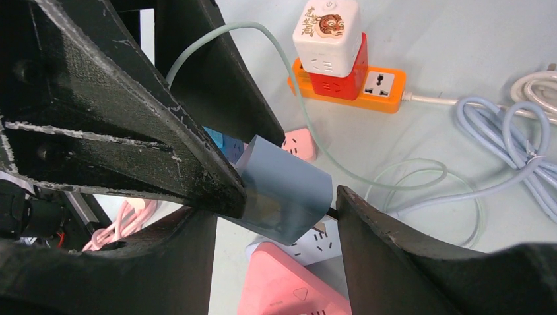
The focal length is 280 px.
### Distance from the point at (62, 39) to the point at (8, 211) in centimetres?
48.2

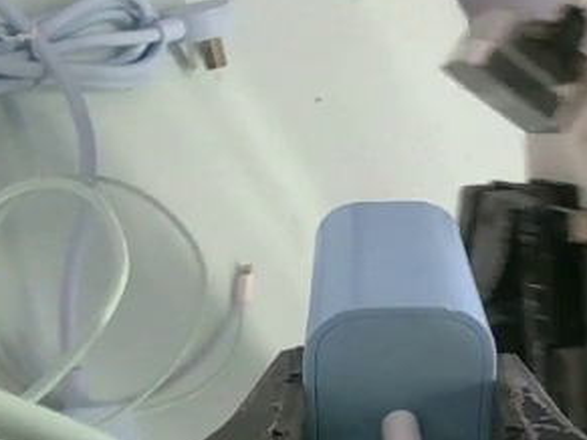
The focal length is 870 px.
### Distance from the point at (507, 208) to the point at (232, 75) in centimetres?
28.5

